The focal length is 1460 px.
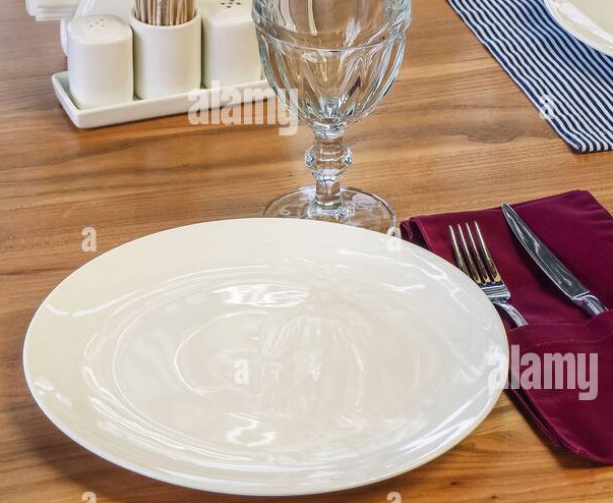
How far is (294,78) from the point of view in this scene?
0.85 m

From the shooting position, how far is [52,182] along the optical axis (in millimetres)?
931

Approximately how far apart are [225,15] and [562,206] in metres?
0.26

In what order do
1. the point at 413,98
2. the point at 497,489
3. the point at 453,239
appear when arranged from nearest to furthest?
the point at 497,489 < the point at 453,239 < the point at 413,98

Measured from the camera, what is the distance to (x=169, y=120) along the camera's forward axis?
3.28 feet

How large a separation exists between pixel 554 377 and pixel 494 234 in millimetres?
127

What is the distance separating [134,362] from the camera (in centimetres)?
76

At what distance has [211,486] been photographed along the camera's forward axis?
0.68m

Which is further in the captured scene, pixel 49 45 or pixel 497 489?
pixel 49 45

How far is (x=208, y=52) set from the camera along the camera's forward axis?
995 millimetres

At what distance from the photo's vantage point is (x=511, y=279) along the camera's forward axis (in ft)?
2.78

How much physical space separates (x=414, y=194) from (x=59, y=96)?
0.86 ft

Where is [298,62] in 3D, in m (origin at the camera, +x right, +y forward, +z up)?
(0.00, 0.84, 0.11)

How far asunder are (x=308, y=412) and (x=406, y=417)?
49 mm

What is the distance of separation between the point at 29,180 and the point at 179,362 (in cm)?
22

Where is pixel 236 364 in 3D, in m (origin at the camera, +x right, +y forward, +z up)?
(-0.04, 0.77, -0.06)

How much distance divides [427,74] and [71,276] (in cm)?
36

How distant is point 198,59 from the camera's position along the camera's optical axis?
100cm

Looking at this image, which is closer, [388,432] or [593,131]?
[388,432]

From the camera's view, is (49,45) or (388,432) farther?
(49,45)

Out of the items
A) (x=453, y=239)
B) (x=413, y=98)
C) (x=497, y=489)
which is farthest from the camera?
(x=413, y=98)

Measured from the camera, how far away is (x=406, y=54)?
1.08 meters

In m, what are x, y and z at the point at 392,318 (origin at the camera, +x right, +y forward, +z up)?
(0.05, 0.80, -0.04)
